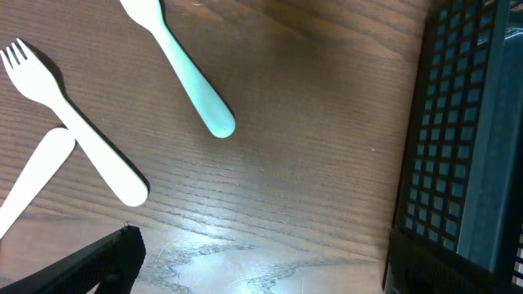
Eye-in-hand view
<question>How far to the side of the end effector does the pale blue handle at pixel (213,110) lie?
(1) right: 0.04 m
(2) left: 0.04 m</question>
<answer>2</answer>
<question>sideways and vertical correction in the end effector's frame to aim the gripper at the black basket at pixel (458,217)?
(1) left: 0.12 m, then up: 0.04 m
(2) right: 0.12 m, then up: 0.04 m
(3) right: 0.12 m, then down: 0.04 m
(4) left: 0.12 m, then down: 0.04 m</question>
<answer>3</answer>
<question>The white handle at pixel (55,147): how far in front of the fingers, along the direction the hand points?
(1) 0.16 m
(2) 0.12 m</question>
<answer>2</answer>
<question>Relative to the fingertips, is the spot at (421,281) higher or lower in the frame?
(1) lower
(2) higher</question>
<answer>1</answer>
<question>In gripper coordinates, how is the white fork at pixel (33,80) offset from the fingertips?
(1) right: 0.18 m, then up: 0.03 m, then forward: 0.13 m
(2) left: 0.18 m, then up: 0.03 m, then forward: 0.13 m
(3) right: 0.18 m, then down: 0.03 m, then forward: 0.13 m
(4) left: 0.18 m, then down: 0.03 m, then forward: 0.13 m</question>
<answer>2</answer>
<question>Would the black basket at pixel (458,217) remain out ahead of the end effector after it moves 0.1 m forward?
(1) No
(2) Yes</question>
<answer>1</answer>
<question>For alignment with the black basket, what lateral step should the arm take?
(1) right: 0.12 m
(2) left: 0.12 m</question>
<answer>1</answer>
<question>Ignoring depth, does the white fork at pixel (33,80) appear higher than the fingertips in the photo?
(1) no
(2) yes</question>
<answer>2</answer>
